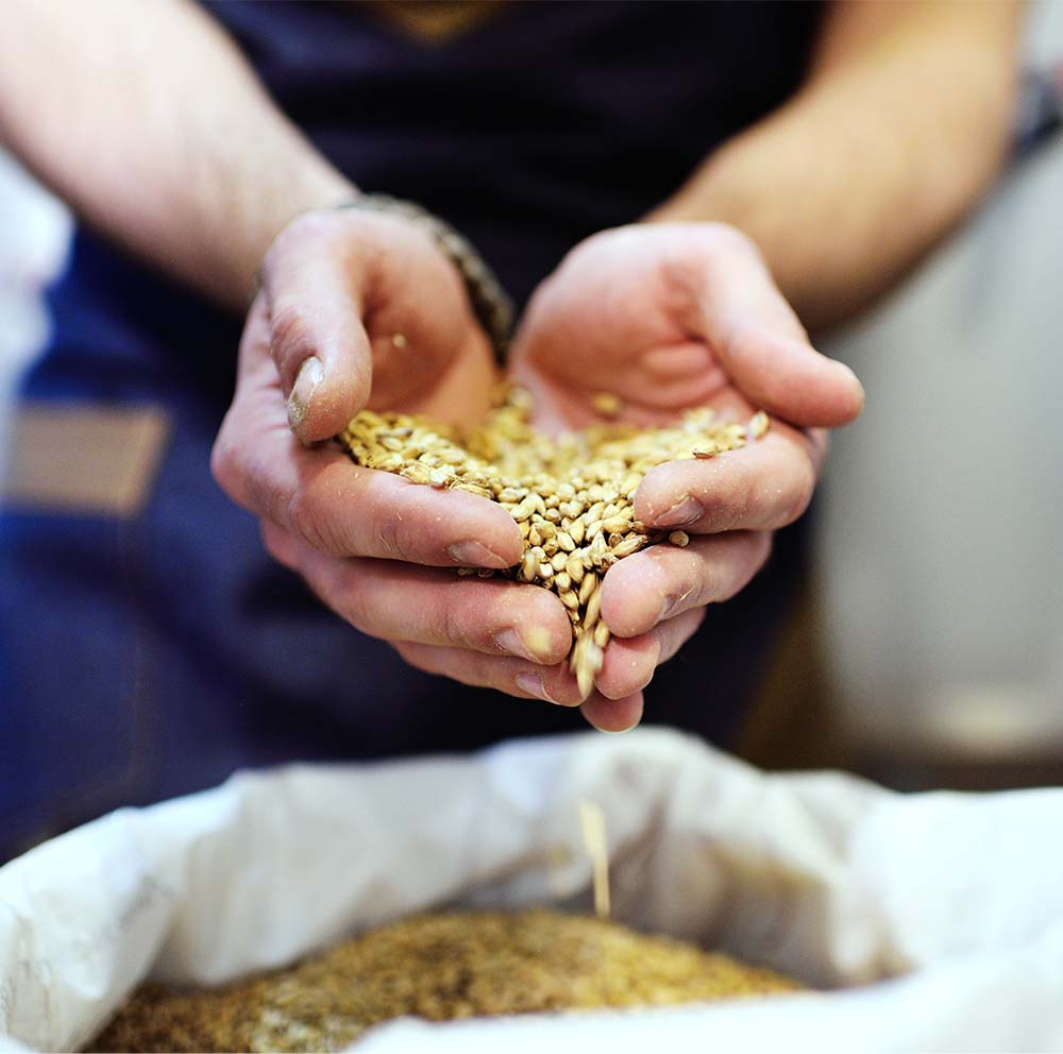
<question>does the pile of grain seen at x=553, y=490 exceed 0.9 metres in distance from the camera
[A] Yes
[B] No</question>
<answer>[B] No</answer>
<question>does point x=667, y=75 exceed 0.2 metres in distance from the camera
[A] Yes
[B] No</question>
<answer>[A] Yes</answer>
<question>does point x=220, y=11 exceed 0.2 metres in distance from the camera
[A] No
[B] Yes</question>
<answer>[B] Yes</answer>
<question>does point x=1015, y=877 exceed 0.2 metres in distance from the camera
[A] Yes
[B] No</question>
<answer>[A] Yes</answer>
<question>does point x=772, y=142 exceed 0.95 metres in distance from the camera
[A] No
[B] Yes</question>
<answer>[A] No</answer>
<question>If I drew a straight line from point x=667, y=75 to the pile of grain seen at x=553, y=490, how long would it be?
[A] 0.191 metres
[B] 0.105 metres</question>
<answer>[A] 0.191 metres</answer>
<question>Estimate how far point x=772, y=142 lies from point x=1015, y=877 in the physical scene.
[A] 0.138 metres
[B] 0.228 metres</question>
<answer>[B] 0.228 metres</answer>
